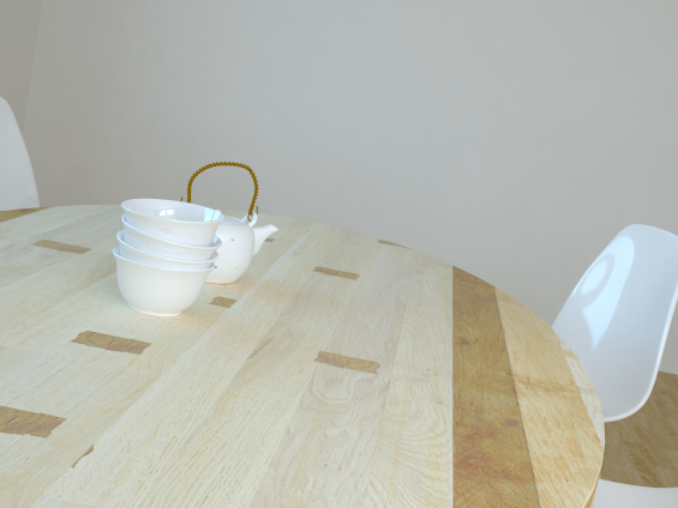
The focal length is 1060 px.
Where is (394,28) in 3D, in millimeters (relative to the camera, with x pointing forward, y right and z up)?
(4917, 257, 1054)

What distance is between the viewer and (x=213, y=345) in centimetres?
151

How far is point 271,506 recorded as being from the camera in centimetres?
102

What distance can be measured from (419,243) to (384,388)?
3634 mm

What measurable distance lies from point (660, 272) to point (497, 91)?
8.18ft

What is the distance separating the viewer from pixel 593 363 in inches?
104

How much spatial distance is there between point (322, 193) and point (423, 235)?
0.52 metres

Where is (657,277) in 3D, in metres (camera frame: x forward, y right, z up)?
(2.56, 0.78, -0.06)

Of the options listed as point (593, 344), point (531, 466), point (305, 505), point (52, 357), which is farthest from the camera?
point (593, 344)

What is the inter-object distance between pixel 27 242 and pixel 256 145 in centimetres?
317

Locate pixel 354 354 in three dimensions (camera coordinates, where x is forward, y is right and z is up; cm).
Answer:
(160, 2, -15)

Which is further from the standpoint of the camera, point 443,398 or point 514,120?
point 514,120

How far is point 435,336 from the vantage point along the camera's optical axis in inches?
70.9

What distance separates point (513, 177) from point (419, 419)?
3735mm

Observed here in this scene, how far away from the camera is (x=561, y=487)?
1196 millimetres

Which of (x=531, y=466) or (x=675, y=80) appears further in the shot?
(x=675, y=80)

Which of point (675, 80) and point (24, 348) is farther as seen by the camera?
point (675, 80)

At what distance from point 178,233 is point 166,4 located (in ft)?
12.1

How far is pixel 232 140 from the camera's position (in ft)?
16.7

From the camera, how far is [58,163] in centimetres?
518

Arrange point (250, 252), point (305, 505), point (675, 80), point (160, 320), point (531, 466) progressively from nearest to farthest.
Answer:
1. point (305, 505)
2. point (531, 466)
3. point (160, 320)
4. point (250, 252)
5. point (675, 80)

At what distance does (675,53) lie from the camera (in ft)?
15.7

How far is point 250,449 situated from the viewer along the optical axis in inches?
45.3
